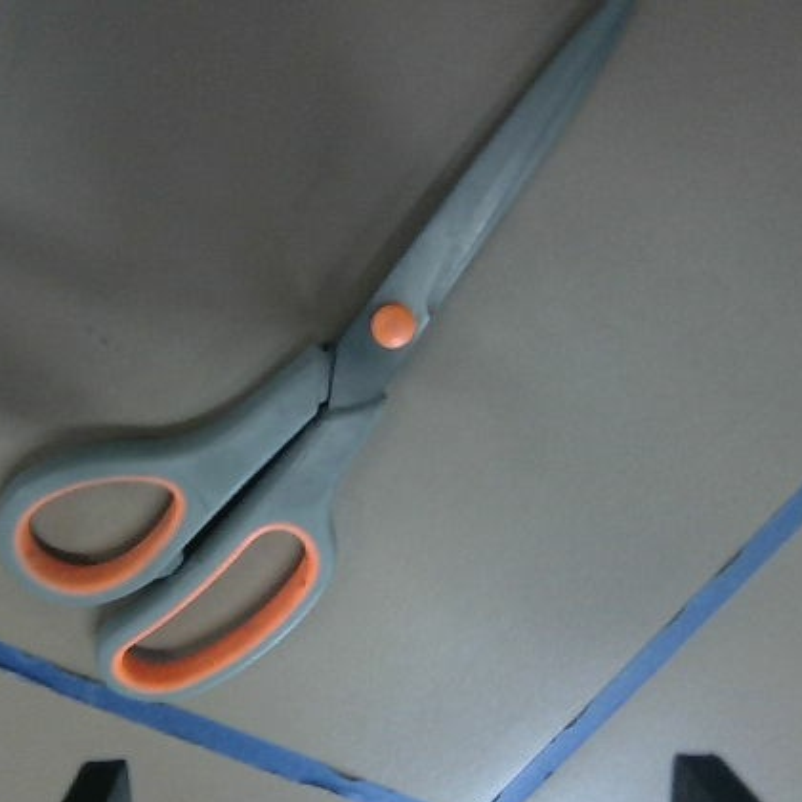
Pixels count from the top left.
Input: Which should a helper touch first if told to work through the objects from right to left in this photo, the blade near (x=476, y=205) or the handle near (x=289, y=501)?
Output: The blade
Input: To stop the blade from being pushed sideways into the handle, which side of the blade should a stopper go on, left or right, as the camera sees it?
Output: Left
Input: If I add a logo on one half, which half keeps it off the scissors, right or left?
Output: Right
